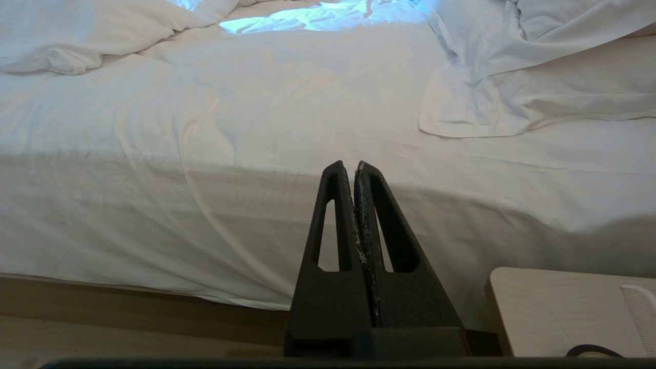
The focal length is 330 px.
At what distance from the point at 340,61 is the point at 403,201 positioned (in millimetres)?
345

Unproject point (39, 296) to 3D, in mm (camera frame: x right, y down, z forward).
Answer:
(-652, 251, 747)

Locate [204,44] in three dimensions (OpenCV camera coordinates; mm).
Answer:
(-267, -305, 716)

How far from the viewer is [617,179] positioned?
34.2 centimetres

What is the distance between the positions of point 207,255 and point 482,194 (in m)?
0.348

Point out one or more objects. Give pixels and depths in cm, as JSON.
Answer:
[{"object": "duvet", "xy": [77, 35], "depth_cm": 58.2}, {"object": "light wooden bedside table", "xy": [558, 308], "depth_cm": 29.4}]

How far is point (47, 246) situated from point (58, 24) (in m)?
0.415

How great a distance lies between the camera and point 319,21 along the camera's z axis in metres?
0.913

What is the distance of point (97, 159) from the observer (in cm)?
41.4

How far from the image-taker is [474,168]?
363 millimetres

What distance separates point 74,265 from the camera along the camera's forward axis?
0.501 meters

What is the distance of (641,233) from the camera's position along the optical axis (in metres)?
0.329

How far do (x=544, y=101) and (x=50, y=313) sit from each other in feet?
3.563

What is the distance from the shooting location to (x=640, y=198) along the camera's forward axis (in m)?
0.328

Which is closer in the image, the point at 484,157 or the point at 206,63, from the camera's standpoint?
the point at 484,157

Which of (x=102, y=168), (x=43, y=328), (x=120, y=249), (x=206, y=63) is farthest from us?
(x=43, y=328)

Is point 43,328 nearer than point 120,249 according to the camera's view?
No

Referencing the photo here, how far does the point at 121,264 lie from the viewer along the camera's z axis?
19.05 inches
